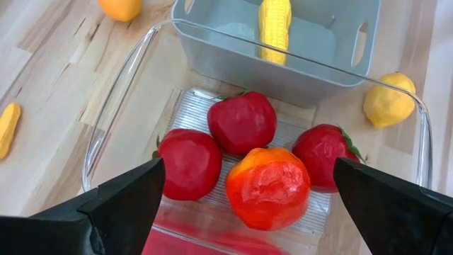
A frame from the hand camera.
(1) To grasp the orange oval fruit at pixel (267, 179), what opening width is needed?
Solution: around 7.0 cm
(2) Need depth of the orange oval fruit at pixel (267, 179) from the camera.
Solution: around 18.4 cm
